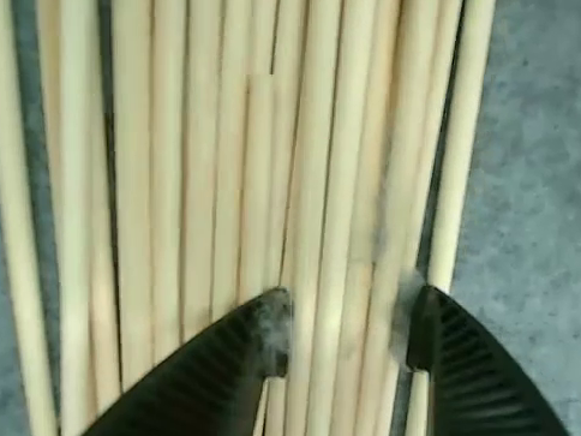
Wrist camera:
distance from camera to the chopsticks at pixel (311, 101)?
about 124 mm
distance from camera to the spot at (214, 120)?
about 127 mm
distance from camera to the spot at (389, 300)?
about 139 mm
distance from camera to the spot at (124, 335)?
about 145 mm
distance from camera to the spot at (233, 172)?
about 131 mm
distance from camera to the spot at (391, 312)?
about 141 mm
